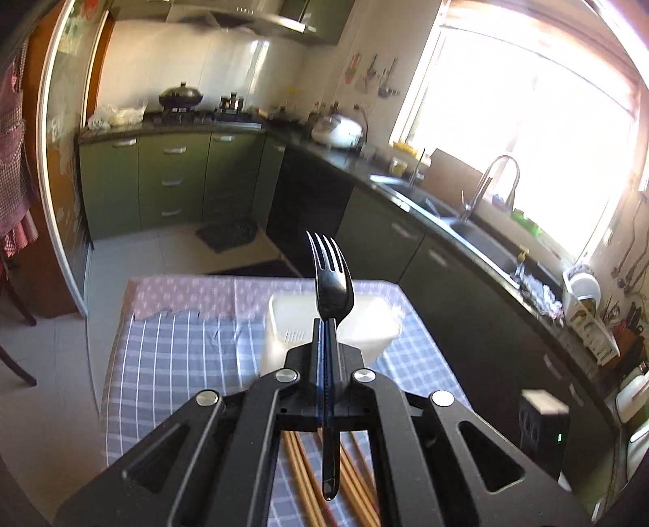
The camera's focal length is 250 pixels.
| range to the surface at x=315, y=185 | 1257 millimeters. |
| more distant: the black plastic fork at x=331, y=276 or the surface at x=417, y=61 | The surface at x=417, y=61. |
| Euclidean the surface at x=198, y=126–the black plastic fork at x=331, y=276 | 1554 millimeters. |
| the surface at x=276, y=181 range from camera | 1534 millimeters. |
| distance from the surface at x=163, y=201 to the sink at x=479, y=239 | 1845 millimeters. |
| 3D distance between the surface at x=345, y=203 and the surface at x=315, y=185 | 235 millimeters. |
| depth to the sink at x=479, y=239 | 1013 millimeters. |
